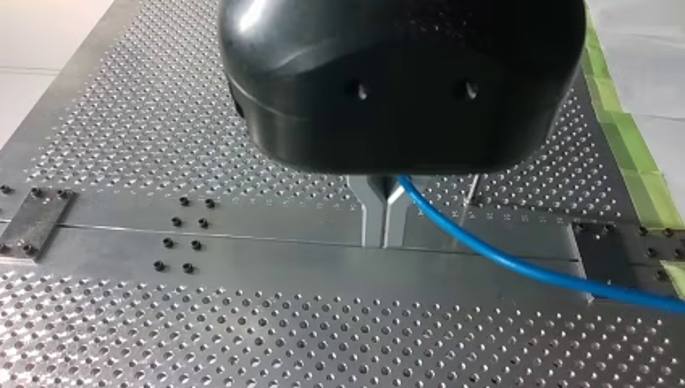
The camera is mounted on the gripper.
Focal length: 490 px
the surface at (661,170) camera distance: 62.8 cm
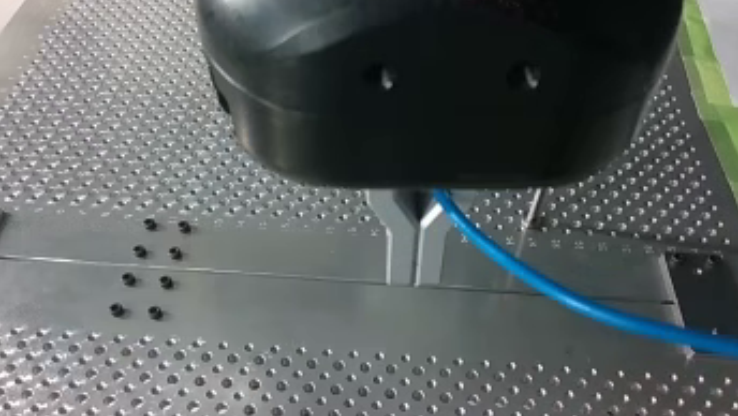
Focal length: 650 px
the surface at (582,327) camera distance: 51.3 cm
